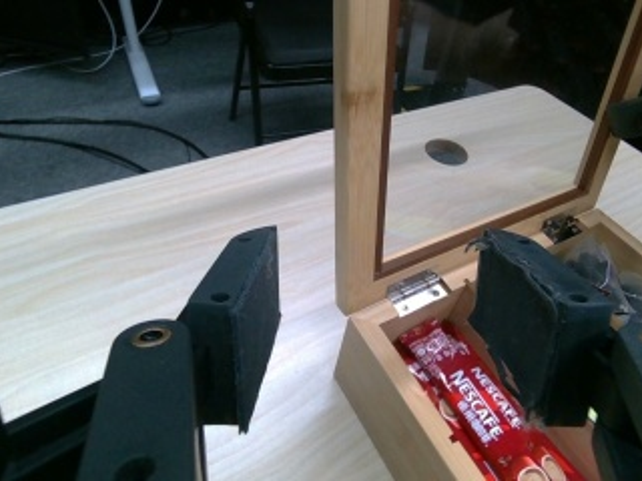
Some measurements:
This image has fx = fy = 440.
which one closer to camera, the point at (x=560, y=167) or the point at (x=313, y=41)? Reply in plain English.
Looks like the point at (x=560, y=167).
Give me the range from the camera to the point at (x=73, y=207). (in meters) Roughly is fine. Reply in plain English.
It's 0.38 metres away.
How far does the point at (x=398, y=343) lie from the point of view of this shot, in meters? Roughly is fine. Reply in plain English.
The camera is 0.27 metres from the point at (x=398, y=343).
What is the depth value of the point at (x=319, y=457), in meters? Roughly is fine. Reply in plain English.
Estimated at 0.26 metres.
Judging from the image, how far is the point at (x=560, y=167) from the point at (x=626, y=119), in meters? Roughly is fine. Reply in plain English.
Looks like 0.05 metres.
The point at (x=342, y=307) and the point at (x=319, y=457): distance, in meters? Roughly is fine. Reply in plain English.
They're about 0.09 metres apart.
